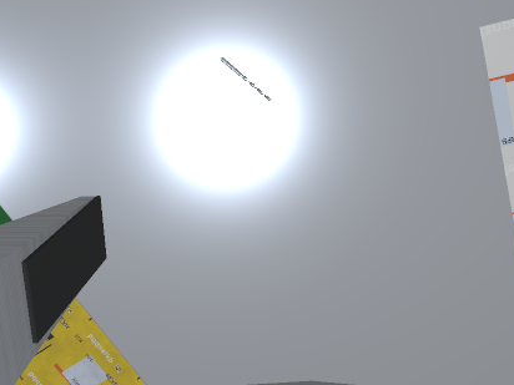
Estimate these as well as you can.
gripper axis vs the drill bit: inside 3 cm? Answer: No
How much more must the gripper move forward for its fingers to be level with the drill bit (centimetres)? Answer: About 29.9 cm
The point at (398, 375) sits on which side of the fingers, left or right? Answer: Right
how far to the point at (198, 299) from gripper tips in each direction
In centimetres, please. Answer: Left 9.3 cm, down 18.9 cm and forward 29.5 cm
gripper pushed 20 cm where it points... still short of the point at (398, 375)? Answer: Yes
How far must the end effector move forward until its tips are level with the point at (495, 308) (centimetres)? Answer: About 29.5 cm
